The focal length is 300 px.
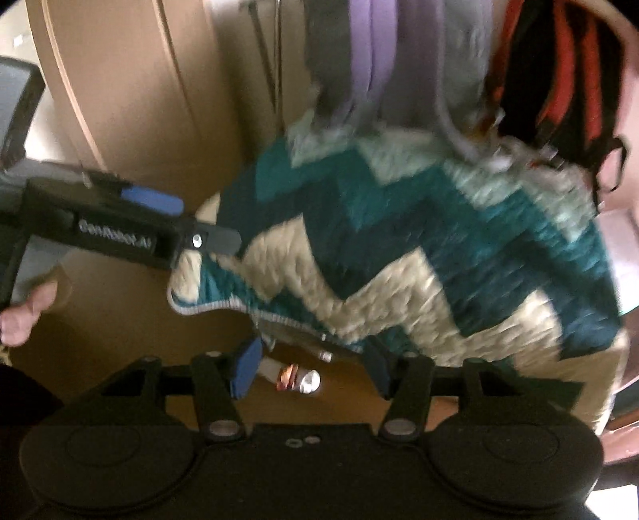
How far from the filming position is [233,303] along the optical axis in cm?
50.0

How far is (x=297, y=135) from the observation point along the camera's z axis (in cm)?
50.6

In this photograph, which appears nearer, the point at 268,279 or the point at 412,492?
the point at 412,492

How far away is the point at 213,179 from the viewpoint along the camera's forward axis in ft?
2.99

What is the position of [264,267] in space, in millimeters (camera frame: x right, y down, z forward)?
(-64, -5, 359)

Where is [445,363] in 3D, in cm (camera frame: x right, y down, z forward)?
(16.8, 11.9, 34.9)

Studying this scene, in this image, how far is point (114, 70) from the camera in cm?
60.4

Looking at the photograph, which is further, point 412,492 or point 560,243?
point 560,243

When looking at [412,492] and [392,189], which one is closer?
[412,492]

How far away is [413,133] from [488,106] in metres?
0.15

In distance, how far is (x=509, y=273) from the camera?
0.28 meters

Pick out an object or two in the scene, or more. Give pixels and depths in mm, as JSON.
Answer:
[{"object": "brown floor", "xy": [120, 352], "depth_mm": 696}, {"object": "zigzag teal-and-cream blanket", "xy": [419, 248], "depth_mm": 308}]

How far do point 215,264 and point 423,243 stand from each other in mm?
289

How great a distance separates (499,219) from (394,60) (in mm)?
263

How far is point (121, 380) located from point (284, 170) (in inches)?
16.13

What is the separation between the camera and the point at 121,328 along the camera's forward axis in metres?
0.75

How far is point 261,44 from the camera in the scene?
0.55m

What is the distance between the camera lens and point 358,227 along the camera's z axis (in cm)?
33.9
